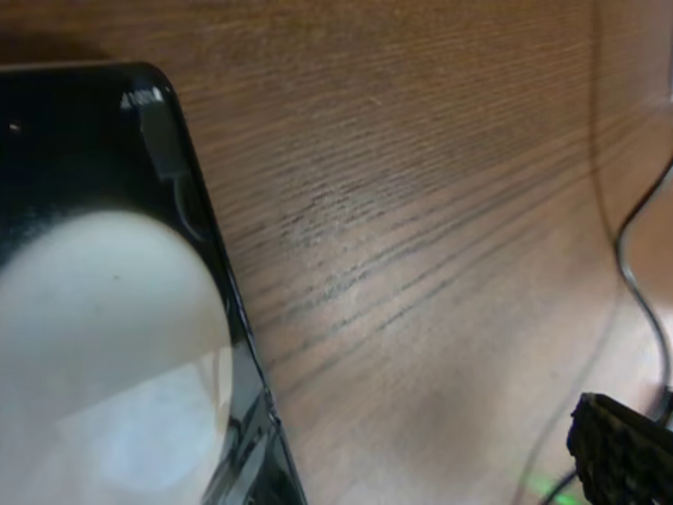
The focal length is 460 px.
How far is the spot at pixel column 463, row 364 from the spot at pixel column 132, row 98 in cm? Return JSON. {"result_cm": 15.7}
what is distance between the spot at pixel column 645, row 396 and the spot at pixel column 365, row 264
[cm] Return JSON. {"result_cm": 43.2}
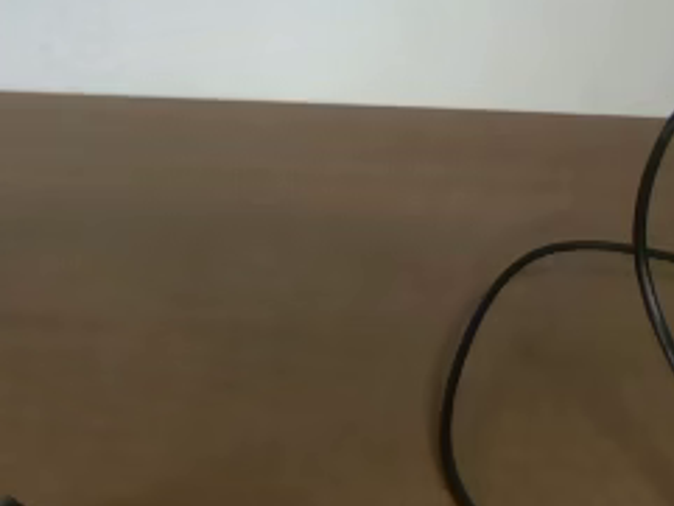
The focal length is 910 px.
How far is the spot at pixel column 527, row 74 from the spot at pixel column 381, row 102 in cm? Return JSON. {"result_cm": 10.3}
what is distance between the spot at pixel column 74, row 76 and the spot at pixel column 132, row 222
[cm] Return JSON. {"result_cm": 20.3}
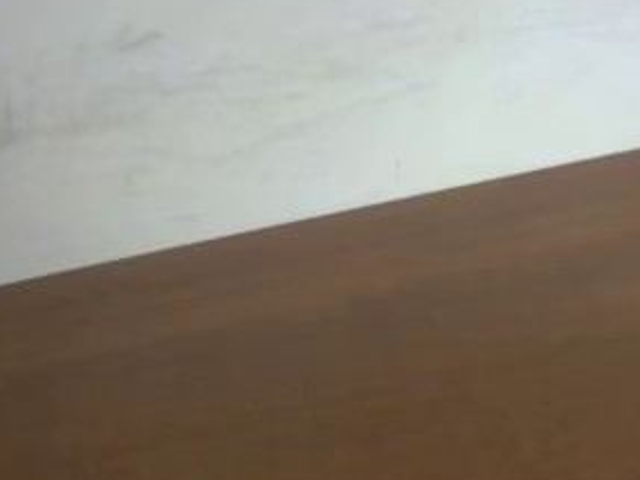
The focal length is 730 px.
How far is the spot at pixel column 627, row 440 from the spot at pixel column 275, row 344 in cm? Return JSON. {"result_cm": 22.1}
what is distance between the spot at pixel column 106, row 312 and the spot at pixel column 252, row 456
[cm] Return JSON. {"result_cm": 22.3}
